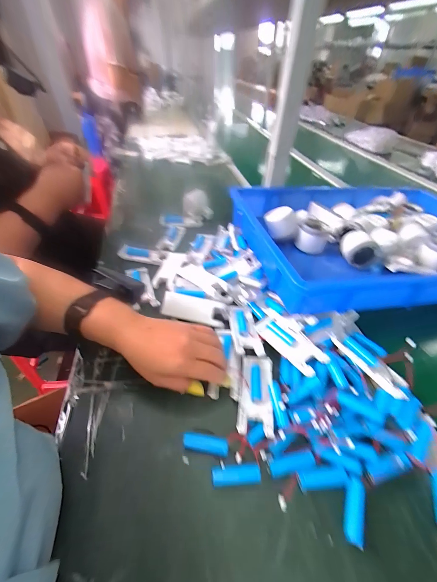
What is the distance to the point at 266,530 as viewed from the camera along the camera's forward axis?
9.22 inches

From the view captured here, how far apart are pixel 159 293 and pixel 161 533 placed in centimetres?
32.4

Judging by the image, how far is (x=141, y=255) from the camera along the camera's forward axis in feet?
1.708

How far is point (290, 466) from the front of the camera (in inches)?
10.35

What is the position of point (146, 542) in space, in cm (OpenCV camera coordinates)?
(-6.8, 23.9, 22.9)

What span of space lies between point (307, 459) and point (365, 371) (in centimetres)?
14.1

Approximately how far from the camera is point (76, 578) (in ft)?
0.676

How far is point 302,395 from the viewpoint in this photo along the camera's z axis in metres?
0.300

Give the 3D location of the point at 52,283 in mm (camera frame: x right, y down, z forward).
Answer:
(-214, -9, 312)

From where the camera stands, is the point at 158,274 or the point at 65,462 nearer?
the point at 65,462

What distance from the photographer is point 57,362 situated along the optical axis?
1120 mm

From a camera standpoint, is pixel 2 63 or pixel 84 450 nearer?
pixel 84 450

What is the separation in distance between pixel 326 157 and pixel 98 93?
6.192 ft

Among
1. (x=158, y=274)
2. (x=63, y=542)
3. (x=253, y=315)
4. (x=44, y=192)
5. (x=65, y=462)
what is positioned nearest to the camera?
(x=63, y=542)

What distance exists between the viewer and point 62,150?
642 mm

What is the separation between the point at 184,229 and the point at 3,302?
1.320ft

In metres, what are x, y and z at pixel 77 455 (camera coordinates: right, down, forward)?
(-0.157, 0.183, 0.269)

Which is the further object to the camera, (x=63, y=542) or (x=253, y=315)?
(x=253, y=315)

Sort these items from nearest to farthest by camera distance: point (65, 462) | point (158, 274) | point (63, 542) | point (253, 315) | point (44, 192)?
point (63, 542), point (65, 462), point (253, 315), point (158, 274), point (44, 192)

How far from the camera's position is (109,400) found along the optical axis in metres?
0.314

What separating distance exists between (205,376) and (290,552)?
0.175m

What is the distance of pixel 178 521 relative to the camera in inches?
9.55

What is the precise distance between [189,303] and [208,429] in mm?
181
